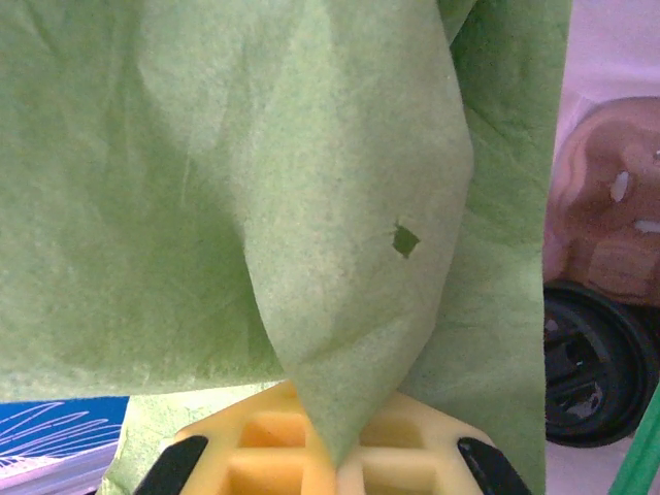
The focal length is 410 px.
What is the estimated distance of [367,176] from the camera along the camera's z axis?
5.8 centimetres

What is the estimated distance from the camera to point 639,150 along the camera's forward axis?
0.911 feet

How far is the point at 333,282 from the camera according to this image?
0.060m

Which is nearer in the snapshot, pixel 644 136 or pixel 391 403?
pixel 391 403

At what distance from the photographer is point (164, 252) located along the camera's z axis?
0.076 m

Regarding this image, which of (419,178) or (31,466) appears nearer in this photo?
(419,178)

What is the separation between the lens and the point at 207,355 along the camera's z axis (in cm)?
8.4

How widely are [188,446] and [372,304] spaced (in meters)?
0.035

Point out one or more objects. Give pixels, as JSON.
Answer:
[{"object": "loose black lid", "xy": [598, 376]}]

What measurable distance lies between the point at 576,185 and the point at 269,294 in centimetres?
28.4

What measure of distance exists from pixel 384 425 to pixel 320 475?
2.0 centimetres

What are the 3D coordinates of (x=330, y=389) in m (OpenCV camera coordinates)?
(0.000, 0.022, 0.063)

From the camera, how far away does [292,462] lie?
59 mm

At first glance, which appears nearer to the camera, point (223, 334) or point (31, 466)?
point (223, 334)

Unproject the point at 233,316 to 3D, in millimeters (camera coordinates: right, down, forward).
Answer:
(-19, 14, 84)

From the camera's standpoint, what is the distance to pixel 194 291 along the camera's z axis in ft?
0.261

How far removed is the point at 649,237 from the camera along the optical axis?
267 millimetres

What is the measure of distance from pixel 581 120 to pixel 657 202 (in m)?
0.077
